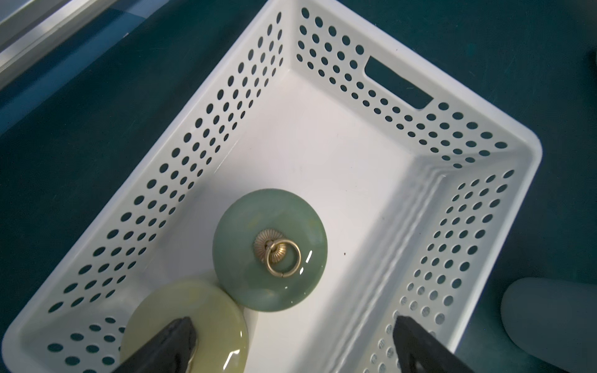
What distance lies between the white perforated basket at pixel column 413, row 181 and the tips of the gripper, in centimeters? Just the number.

22

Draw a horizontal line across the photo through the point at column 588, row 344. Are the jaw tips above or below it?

above

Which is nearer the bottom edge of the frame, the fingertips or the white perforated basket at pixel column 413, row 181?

the fingertips

